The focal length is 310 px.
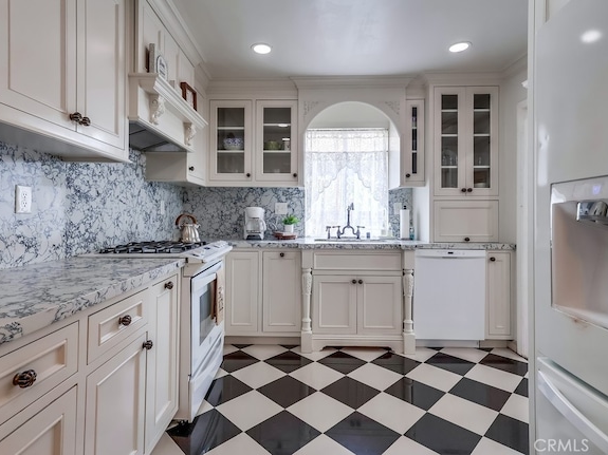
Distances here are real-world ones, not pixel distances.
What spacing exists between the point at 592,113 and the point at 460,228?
85.9 inches

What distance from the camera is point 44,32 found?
0.99 metres

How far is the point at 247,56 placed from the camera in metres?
2.41

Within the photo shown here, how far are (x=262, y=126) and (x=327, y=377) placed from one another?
218 cm

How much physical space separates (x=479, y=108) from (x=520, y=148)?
53 cm

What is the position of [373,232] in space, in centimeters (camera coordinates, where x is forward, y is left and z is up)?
(322, -73, -6)

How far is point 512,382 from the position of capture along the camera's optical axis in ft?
6.77

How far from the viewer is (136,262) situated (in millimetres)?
1376

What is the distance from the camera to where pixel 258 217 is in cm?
286

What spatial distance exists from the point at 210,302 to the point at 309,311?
90 cm

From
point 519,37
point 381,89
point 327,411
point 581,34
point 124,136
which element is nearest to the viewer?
point 581,34

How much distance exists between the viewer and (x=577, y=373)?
0.75m

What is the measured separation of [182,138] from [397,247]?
5.95ft

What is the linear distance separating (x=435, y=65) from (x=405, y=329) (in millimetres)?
2203

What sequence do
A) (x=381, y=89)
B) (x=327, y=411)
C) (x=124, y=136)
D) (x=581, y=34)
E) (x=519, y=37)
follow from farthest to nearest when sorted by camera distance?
(x=381, y=89), (x=519, y=37), (x=327, y=411), (x=124, y=136), (x=581, y=34)

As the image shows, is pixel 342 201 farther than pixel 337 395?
Yes

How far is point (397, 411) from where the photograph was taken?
5.70 feet

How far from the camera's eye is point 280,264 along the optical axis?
2588 millimetres

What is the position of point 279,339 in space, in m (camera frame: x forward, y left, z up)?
(2.66, 0.21, -0.98)

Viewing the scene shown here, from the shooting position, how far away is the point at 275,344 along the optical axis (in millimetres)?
2658

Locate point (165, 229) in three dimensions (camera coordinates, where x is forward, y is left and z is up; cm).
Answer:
(262, 120, -2)

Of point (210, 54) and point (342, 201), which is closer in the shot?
point (210, 54)
